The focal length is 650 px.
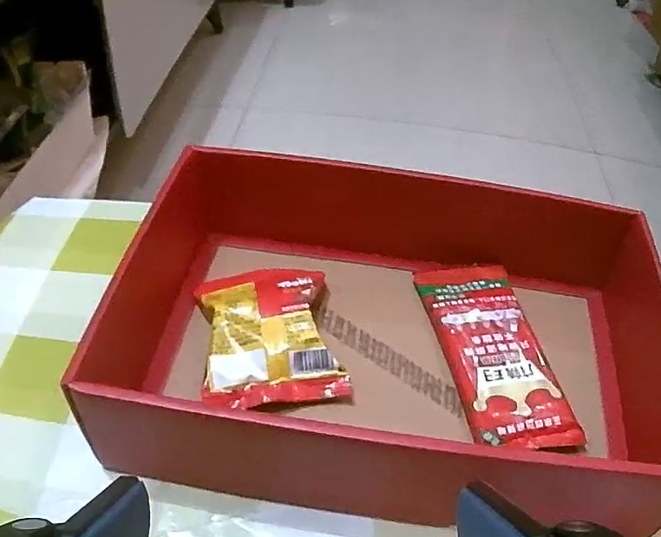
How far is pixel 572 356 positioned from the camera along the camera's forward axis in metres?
0.363

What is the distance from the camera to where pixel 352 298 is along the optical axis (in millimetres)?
385

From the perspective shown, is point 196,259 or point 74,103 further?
point 74,103

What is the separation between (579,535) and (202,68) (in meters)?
1.149

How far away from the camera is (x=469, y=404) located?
0.325 m

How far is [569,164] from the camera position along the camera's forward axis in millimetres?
986

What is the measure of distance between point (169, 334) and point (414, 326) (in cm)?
14.0

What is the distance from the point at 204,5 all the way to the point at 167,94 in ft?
0.563

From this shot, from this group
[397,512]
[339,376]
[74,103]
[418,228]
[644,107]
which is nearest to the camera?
[397,512]

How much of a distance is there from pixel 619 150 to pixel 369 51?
0.503 m

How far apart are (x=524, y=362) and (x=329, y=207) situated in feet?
0.483

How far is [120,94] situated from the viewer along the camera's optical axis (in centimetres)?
74.1

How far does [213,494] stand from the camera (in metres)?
0.292

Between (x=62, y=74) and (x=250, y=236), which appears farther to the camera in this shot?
(x=62, y=74)

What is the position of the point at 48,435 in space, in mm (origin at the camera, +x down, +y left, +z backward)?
(85, 148, -308)

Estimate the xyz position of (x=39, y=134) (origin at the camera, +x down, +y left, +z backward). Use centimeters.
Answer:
(-14.3, 29.3, -60.8)

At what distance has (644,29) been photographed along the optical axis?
1499mm

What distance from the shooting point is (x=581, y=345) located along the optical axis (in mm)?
370

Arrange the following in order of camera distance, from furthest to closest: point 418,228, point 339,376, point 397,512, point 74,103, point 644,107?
point 644,107, point 74,103, point 418,228, point 339,376, point 397,512

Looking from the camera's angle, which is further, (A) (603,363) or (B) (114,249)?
(B) (114,249)

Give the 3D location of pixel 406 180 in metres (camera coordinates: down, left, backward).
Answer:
(-0.052, -0.044, -0.373)

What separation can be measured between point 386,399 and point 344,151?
67.7 centimetres

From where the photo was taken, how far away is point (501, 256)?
399 millimetres
